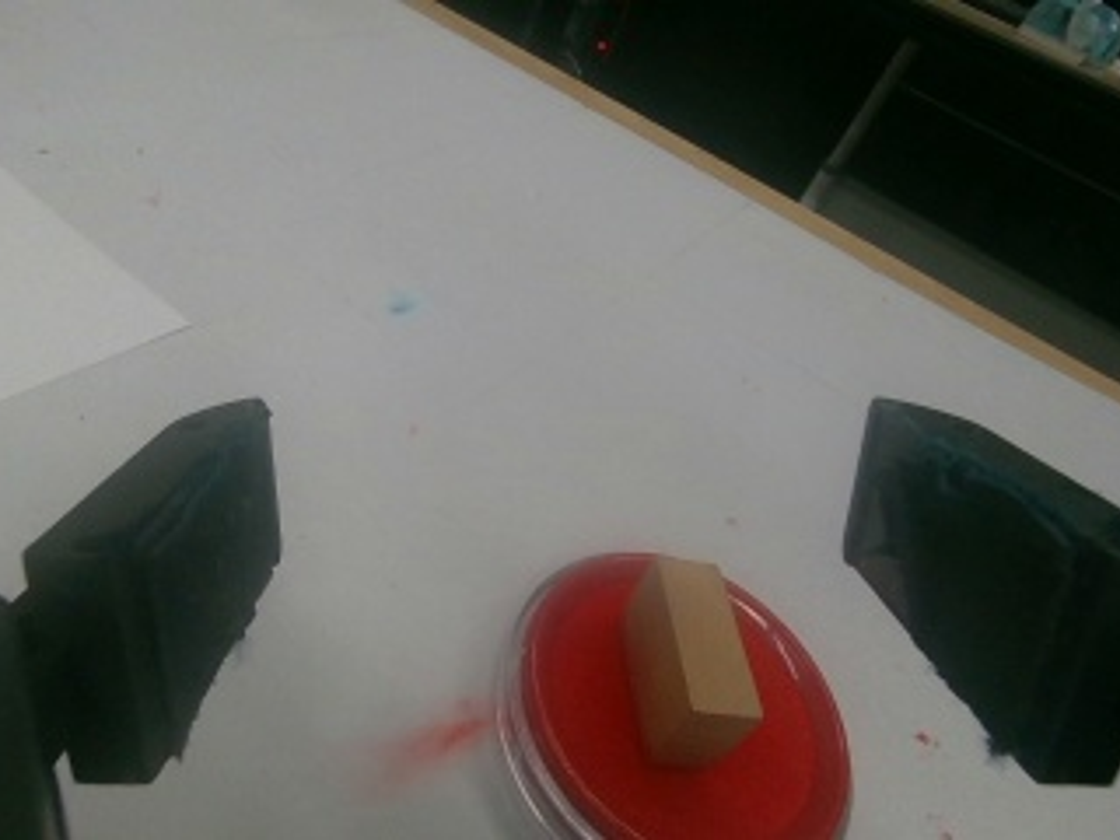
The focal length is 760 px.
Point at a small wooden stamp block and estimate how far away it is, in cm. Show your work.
Pixel: (691, 659)
Endpoints: (668, 557), (709, 759)
Size in pixels = √((709 - 668)² + (759 - 557)²) = 206 px
Physical size ≈ 3.9 cm
Depth = focal length × physical size / size in pixels = 760 × 3.9 / 206 = 14.4 cm
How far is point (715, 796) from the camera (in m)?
0.150
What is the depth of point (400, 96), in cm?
39.7
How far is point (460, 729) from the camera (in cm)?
16.1
